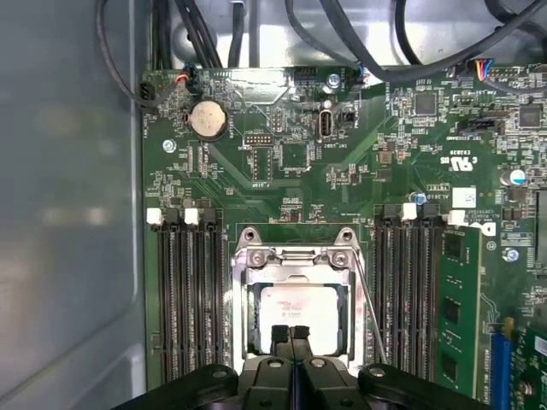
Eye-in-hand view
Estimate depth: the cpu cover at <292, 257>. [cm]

19.0 cm from the camera.

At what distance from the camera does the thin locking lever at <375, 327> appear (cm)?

I'd say 19.2 cm.

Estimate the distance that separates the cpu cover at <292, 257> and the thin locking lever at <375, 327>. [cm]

Roughly 6.2 cm.

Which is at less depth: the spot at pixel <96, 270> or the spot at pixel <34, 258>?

That's the spot at pixel <34, 258>.

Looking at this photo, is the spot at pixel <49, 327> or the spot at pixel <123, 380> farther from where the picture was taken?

I think the spot at pixel <123, 380>.

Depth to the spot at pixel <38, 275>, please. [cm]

It's about 11.7 cm away.

